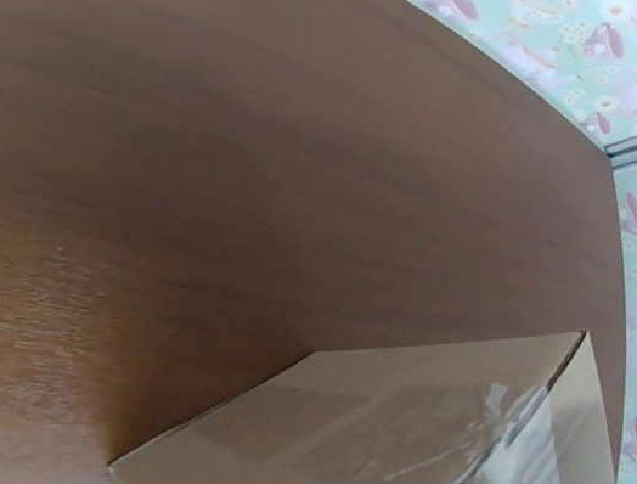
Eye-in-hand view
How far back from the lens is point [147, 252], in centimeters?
Roughly 23.8 centimeters.

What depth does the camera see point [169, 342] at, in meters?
That's 0.235 meters.

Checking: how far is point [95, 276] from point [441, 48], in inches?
Around 13.6 inches, point to point.

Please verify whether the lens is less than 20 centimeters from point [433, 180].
No

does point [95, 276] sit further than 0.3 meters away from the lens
No

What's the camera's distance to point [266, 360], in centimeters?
Estimated at 26.3 centimeters.

